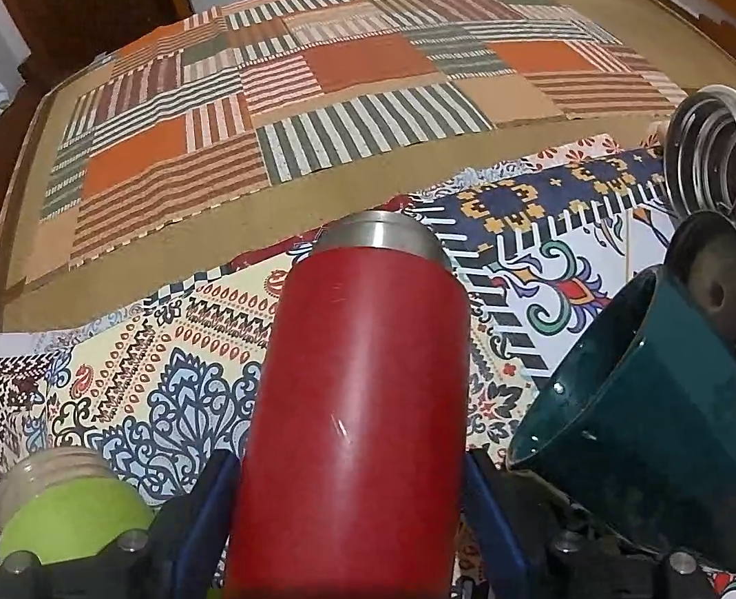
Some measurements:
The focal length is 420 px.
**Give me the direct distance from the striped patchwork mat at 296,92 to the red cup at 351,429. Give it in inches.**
approx. 23.9 in

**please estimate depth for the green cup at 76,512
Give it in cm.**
approx. 8.6 cm

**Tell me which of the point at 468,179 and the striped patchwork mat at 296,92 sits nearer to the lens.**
the point at 468,179

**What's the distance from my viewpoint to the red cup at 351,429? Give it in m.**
approx. 0.089 m

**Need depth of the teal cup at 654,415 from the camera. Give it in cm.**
approx. 7.5 cm

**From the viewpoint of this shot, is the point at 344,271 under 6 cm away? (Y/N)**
N

